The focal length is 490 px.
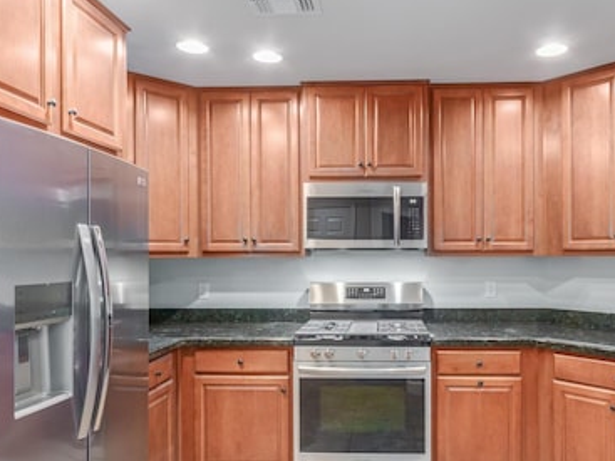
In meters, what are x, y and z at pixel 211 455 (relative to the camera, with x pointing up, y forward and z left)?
(-1.31, 2.88, 0.54)

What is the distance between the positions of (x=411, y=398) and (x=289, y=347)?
0.76m

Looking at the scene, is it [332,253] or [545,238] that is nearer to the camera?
[545,238]

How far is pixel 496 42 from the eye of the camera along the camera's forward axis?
2.53 meters

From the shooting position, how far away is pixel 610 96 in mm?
2673

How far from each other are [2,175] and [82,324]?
0.54m

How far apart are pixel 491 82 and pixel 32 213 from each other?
104 inches

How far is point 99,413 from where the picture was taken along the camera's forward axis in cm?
182

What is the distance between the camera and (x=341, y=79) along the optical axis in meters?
3.13

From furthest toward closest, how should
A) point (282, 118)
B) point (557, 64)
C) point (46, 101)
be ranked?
1. point (282, 118)
2. point (557, 64)
3. point (46, 101)

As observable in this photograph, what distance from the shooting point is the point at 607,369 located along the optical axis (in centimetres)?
235

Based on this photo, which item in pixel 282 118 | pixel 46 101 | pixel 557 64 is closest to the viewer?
pixel 46 101

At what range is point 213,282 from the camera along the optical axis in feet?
11.9

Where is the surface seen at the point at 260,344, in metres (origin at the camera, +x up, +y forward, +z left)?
(-0.66, 2.87, 0.26)

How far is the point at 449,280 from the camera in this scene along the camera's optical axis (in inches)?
132

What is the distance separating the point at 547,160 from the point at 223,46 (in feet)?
6.59

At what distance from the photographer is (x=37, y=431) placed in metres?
1.58

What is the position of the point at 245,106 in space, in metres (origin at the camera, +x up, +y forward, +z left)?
(0.79, 3.30, 0.38)

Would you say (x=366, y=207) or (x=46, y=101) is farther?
(x=366, y=207)

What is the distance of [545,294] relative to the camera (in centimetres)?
322

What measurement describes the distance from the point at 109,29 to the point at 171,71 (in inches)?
28.0

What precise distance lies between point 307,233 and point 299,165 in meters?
0.45

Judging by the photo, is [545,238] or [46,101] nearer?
[46,101]
